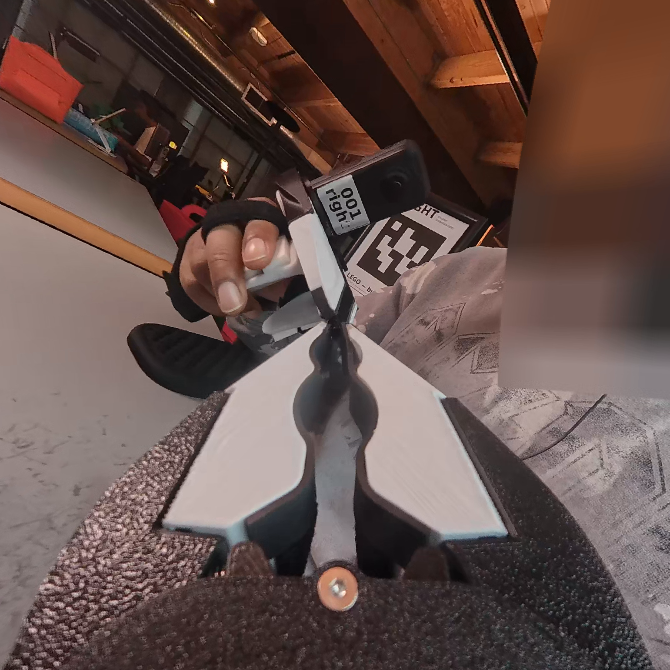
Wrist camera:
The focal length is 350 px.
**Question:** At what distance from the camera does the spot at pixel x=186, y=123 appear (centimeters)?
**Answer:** Roughly 517.8 centimeters.

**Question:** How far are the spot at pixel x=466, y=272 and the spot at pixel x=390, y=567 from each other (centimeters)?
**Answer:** They're about 27.9 centimeters apart.

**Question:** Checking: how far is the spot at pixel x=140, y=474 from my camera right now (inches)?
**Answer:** Looks like 2.8 inches.

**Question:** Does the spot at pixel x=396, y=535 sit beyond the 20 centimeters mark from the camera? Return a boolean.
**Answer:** False

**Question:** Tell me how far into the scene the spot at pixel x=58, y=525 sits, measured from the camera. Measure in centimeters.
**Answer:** Looks like 17.5 centimeters.

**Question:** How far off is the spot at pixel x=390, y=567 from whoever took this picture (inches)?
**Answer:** Looks like 8.9 inches.

